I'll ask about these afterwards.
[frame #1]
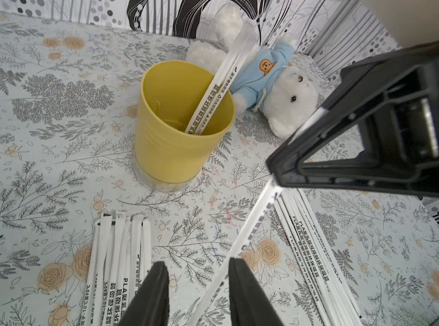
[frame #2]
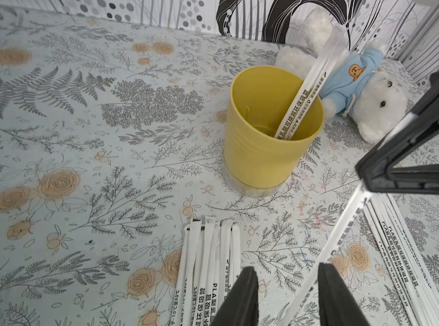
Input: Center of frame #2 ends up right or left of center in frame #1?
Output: Left
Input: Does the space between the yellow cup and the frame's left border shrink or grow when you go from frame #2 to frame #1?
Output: Shrink
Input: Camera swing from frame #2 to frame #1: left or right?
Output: Right
